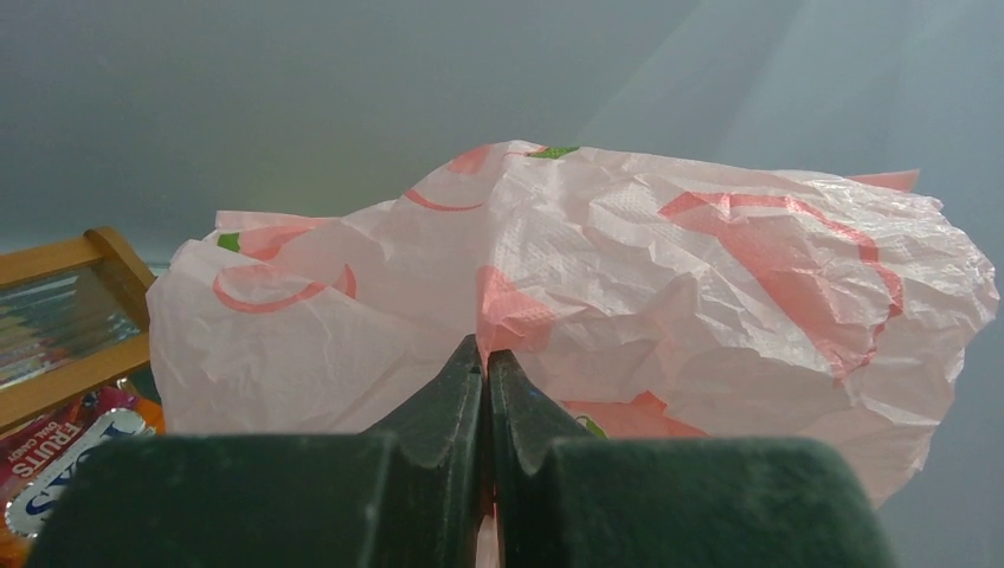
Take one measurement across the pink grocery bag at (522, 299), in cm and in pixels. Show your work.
Actual size ≈ 24.6 cm
Opposite edges: (171, 264), (966, 344)
Size in pixels = √((966 − 171)² + (344 − 264)²) = 799 px
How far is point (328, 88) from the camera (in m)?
0.590
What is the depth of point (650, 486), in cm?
3.2
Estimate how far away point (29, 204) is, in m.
0.552
